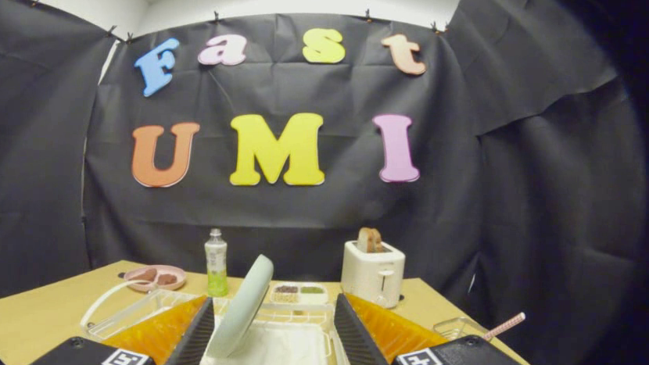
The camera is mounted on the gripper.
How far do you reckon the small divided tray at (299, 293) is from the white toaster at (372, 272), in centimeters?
approximately 23.4cm
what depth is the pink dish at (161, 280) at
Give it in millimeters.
approximately 571mm
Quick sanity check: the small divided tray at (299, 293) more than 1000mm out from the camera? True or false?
false
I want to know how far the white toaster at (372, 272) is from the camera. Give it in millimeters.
approximately 556mm
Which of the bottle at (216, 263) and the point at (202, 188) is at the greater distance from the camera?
the point at (202, 188)
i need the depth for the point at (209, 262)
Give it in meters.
approximately 0.594m
